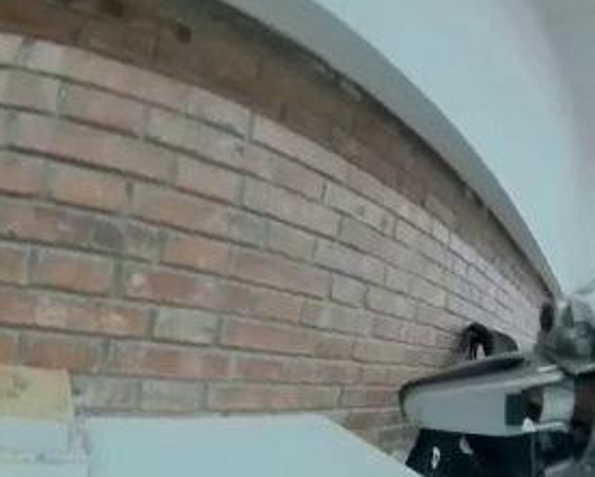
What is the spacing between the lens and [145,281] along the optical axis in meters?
0.442

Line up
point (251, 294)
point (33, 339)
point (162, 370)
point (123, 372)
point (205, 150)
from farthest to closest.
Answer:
point (251, 294) > point (205, 150) > point (162, 370) > point (123, 372) > point (33, 339)

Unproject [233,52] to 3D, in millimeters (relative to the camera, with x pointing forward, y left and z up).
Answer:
(563, 88, 324)

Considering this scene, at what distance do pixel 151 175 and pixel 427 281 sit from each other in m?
0.804

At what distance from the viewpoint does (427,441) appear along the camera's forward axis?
619 mm

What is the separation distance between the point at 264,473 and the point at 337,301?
0.406 metres

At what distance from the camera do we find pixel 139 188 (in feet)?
1.455

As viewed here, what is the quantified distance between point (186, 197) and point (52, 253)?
0.713 ft

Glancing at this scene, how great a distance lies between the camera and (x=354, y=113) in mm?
761

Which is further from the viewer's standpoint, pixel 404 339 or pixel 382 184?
pixel 404 339

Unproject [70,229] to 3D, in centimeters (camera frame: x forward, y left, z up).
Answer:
(37.4, 29.6, 2.8)

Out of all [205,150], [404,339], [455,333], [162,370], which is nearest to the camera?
[162,370]

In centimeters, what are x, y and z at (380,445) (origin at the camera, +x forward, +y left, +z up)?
(87.3, -28.4, -57.6)

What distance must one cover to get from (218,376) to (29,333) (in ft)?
1.064

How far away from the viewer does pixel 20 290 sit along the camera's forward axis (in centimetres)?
32.0

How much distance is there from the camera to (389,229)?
2.754 feet

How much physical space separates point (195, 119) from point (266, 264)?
0.878 ft

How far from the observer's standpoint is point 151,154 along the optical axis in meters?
0.460

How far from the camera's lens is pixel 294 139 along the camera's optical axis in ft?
2.108

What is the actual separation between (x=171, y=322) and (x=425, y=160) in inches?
31.73

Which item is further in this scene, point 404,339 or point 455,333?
point 455,333

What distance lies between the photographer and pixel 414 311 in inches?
36.79

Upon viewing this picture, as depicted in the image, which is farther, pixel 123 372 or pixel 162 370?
pixel 162 370
